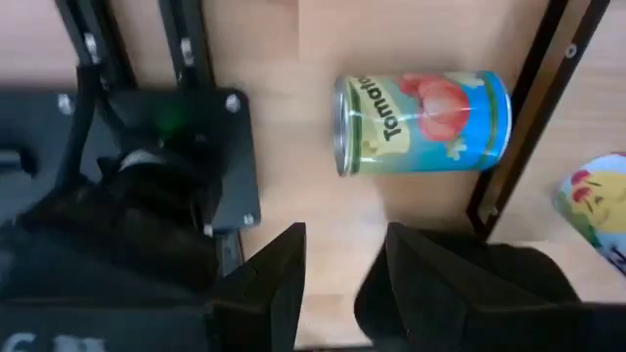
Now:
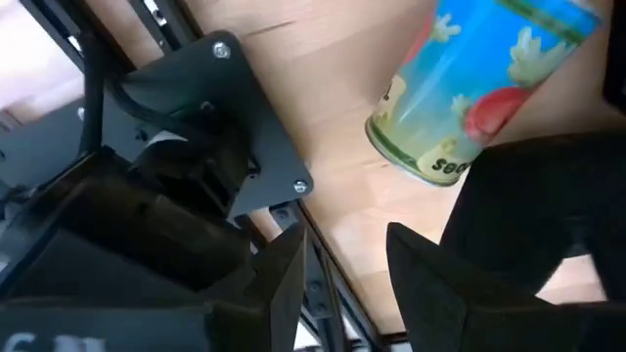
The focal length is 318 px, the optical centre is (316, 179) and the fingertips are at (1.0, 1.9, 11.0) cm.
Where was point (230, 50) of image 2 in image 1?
[239, 106]
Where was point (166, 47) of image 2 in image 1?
[183, 82]
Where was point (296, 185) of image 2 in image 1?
[246, 216]
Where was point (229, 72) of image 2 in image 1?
[230, 121]
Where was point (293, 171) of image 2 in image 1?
[249, 206]
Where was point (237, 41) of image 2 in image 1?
[247, 101]
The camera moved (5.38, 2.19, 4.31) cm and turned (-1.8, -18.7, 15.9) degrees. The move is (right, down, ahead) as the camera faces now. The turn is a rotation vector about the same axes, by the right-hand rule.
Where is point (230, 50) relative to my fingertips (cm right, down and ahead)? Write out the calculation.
Same point in image 1: (239, 106)
Lens distortion: small
With the camera's turn undone = (239, 106) rotated by (1.8, 18.7, -15.9) degrees = (325, 107)
Disparity in x = 325 - 230 = 95 px
Pixels from centre = 325 - 316 = 9 px
Depth = (focal length * move right - pixels from centre * move ahead) / disparity = (318 * 5.38 - 9 * 4.31) / 95 = (1710.84 - 38.79) / 95 = 1672.05 / 95 = 17.6 cm
Right of the camera = (x - centre x) * depth / focal length = (230 - 316) * 17.6 / 318 = -4.8 cm
Down from the camera = (y - centre y) * depth / focal length = (50 - 179) * 17.6 / 318 = -7.1 cm
From the fingertips = (right, down, depth) - fingertips = (-4.8, -7.1, 17.6) - (1.0, 1.9, 11.0) = (-5.8, -9.0, 6.6) cm
Between the fingers? no
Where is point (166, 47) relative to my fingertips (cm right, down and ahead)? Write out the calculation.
Same point in image 1: (183, 82)
Lens distortion: small
With the camera's turn undone = (183, 82) rotated by (1.8, 18.7, -15.9) degrees = (271, 103)
Disparity in x = 271 - 166 = 105 px
Pixels from centre = 271 - 316 = -45 px
Depth = (focal length * move right - pixels from centre * move ahead) / disparity = (318 * 5.38 - (-45) * 4.31) / 105 = (1710.84 - (-193.95)) / 105 = 1904.79 / 105 = 18.1 cm
Right of the camera = (x - centre x) * depth / focal length = (166 - 316) * 18.1 / 318 = -8.5 cm
Down from the camera = (y - centre y) * depth / focal length = (47 - 179) * 18.1 / 318 = -7.5 cm
From the fingertips = (right, down, depth) - fingertips = (-8.5, -7.5, 18.1) - (1.0, 1.9, 11.0) = (-9.5, -9.4, 7.1) cm
Between the fingers? no
